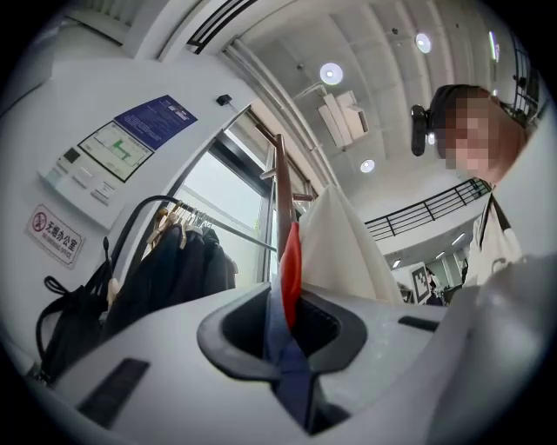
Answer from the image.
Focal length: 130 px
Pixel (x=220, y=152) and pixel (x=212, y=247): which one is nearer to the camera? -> Pixel (x=212, y=247).
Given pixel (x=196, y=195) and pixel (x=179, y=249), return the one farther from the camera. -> Pixel (x=196, y=195).
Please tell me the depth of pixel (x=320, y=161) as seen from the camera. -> Roughly 362 centimeters.
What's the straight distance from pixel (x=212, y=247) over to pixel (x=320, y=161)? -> Roughly 405 centimeters.
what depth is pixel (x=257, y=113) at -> Roughly 244 centimeters.
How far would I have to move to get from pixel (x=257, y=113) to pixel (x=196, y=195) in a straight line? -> Roughly 264 centimeters.
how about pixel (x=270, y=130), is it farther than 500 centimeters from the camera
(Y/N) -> N.
